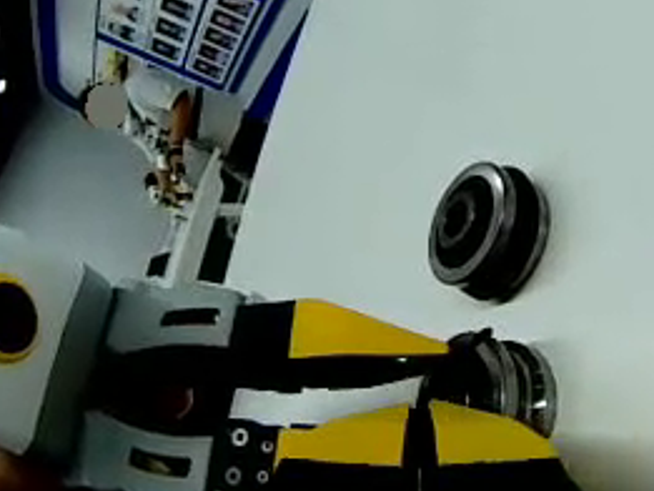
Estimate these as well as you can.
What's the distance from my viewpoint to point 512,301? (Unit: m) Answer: Somewhere near 0.157 m.
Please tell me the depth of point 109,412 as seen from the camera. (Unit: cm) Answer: It's roughly 17.7 cm from the lens.
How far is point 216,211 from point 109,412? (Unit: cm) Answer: Just about 201.0 cm.
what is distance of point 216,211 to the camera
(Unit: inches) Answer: Point 216,211 sits about 84.4 in away.
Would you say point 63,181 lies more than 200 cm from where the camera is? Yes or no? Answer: yes
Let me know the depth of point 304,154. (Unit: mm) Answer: I'd say 511 mm.
